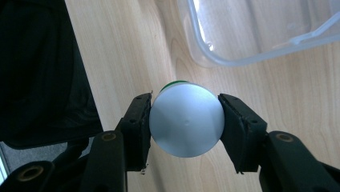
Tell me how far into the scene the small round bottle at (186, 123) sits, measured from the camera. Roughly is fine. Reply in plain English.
The camera is separated from the small round bottle at (186, 123) by 9 cm.
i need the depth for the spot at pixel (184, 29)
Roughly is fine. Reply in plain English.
The z-distance from the camera to the spot at pixel (184, 29) is 24 cm.
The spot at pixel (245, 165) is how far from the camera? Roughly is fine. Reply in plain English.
From the lens, the spot at pixel (245, 165) is about 8 cm away.
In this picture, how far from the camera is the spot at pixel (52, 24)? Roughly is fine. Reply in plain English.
The spot at pixel (52, 24) has a depth from the camera of 29 cm.
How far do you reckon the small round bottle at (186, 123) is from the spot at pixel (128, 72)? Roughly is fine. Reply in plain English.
The straight-line distance between the small round bottle at (186, 123) and the spot at pixel (128, 72) is 18 cm.
